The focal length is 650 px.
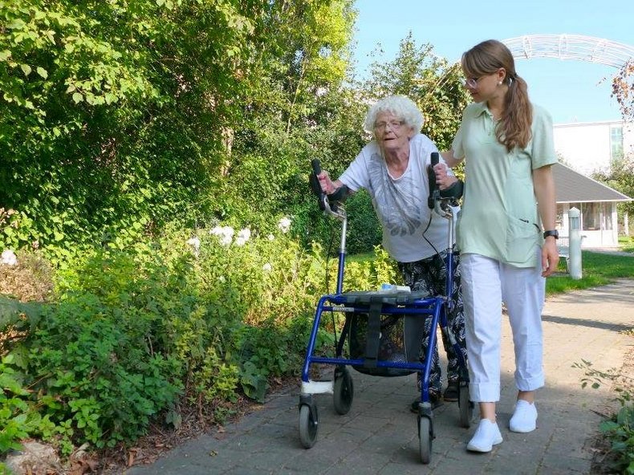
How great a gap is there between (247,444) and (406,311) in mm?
1132

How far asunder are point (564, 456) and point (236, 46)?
7826mm

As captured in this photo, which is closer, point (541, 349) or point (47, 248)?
point (541, 349)

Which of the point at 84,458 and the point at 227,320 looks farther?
the point at 227,320

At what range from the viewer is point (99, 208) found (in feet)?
31.9

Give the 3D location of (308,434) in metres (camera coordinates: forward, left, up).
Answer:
(3.39, 0.04, -1.02)

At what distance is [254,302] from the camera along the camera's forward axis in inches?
229

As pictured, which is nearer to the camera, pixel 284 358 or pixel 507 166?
pixel 507 166

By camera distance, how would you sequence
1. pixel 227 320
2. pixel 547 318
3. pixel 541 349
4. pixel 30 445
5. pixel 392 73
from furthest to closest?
pixel 392 73 > pixel 547 318 > pixel 227 320 > pixel 541 349 > pixel 30 445

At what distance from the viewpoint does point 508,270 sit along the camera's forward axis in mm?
3639

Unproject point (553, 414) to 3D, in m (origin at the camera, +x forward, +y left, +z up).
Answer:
(3.96, -1.43, -1.07)

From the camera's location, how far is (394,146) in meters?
3.88

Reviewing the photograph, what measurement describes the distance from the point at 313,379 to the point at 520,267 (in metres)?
1.89

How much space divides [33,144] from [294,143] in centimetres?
1204

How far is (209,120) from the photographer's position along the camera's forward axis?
11.7m

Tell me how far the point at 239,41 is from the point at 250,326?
6163mm

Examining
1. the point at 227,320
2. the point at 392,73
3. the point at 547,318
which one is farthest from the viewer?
the point at 392,73

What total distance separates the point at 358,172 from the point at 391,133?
1.19ft

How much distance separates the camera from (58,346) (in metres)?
3.45

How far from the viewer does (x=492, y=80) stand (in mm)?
3479

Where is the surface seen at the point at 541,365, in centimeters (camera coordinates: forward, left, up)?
(374, -128, -73)

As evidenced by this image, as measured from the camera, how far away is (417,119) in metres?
3.94

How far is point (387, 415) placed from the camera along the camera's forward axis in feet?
13.3
